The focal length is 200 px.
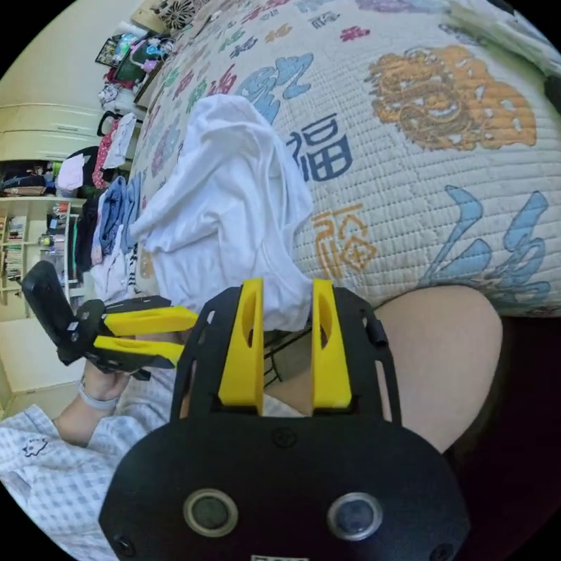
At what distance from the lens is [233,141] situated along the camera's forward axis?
247mm

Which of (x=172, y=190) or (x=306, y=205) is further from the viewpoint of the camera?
(x=172, y=190)

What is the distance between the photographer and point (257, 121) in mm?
243

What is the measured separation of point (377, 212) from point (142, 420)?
522 mm

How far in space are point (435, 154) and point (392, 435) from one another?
0.225m

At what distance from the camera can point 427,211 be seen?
0.145 m

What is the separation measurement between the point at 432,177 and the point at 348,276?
135 millimetres

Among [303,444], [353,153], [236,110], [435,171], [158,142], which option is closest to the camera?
[303,444]

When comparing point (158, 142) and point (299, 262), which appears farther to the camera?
point (158, 142)

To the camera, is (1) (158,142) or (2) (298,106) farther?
(1) (158,142)

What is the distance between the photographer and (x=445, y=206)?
0.134 meters

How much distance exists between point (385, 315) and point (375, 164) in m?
0.155

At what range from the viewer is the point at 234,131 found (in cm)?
23.3

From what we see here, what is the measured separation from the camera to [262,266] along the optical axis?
244 mm

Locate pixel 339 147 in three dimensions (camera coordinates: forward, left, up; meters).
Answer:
(0.192, -0.066, 0.153)

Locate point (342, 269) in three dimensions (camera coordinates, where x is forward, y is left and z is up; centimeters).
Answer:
(20.5, -6.6, 1.2)

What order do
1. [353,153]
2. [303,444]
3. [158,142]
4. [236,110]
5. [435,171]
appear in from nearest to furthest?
1. [303,444]
2. [435,171]
3. [353,153]
4. [236,110]
5. [158,142]

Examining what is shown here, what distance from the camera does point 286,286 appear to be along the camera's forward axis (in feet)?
0.754

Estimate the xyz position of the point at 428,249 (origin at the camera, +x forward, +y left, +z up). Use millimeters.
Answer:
(149, -134, 29)

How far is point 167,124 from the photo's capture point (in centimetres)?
52.9

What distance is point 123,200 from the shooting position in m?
0.628

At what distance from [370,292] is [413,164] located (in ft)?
0.463

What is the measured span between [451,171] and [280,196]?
19.2cm
